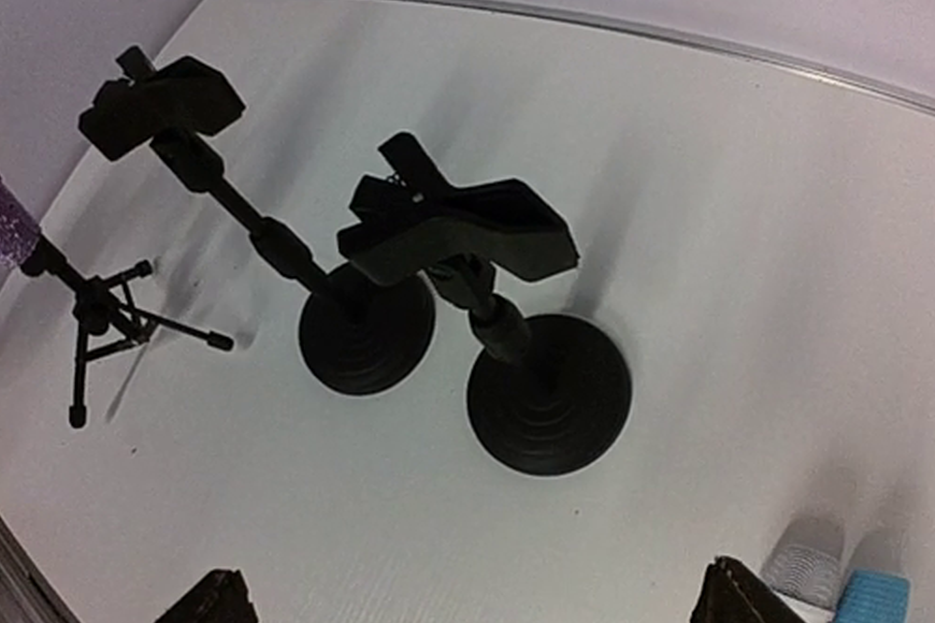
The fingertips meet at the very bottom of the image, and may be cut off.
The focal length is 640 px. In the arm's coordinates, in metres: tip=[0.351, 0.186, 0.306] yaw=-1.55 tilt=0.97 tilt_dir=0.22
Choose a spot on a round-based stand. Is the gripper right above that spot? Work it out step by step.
Round-based stand: at (548, 420)
Where the gripper would land: (614, 587)
Gap right in the image: about -0.034 m
Gap up in the image: about 0.109 m
Image right, in the arm's axes = (cos(yaw), sin(yaw)) = (cos(-1.55), sin(-1.55)) = (0.021, -1.000)
Image up, in the arm's axes = (-sin(yaw), cos(yaw)) = (1.000, 0.021)
Move = gap right * image right + gap up * image up = -0.034 * (0.021, -1.000) + 0.109 * (1.000, 0.021) = (0.108, 0.036) m
Target = tip + move = (0.351, 0.186) + (0.108, 0.036) = (0.459, 0.222) m
Distance to move = sqrt(0.108^2 + 0.036^2) = 0.114 m
Lined up (within 0.02 m)? 0.114 >= 0.02, so no
